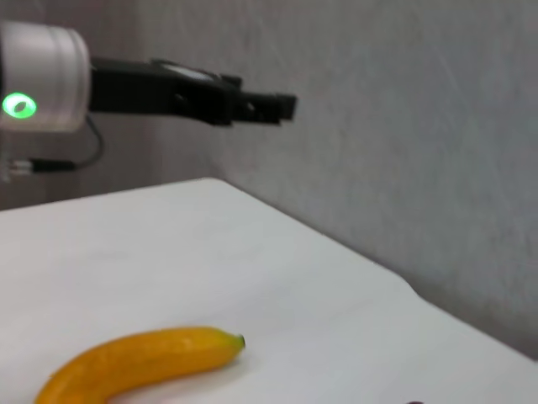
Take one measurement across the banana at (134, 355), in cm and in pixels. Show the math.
True span: about 4.2 cm
Edge pixels: (128, 336), (144, 386)
Apparent span = sqrt((144 - 128)^2 + (386 - 336)^2) = 52 px
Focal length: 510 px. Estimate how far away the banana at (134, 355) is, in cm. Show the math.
Depth = focal length * true span / apparent span = 510 * 4.2 / 52 = 41.2 cm
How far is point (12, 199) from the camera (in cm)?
142.9
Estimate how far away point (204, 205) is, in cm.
78.5
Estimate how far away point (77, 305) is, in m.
0.52
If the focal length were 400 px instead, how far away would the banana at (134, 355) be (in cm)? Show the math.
Depth = focal length * true span / apparent span = 400 * 4.2 / 52 = 32.3 cm
